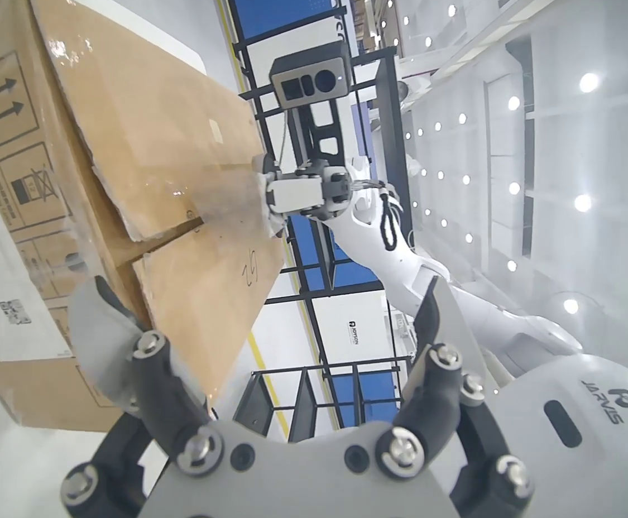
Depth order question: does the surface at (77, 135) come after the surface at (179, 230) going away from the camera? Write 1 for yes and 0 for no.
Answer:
0
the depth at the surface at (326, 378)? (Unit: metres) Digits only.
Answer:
3.673
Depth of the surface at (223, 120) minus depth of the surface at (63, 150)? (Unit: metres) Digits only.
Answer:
0.162
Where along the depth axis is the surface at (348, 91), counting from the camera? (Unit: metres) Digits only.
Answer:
0.228
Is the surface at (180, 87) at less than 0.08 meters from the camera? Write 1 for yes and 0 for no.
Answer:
0
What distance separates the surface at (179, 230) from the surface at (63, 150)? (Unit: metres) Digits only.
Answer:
0.077
